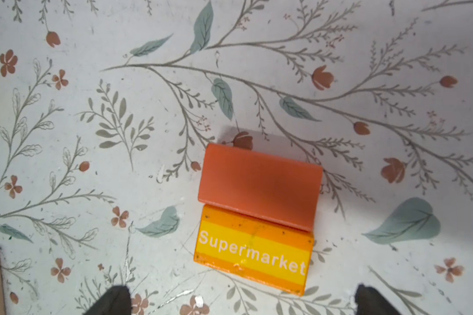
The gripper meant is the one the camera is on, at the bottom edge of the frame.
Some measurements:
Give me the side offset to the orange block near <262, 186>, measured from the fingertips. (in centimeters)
1.1 cm to the right.
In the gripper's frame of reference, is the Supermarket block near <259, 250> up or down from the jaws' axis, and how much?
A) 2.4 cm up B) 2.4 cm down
B
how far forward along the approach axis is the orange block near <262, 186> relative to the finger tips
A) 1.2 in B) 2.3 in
B
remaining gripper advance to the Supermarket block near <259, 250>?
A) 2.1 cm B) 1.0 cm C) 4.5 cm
C
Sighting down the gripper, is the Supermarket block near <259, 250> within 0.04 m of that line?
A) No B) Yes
B
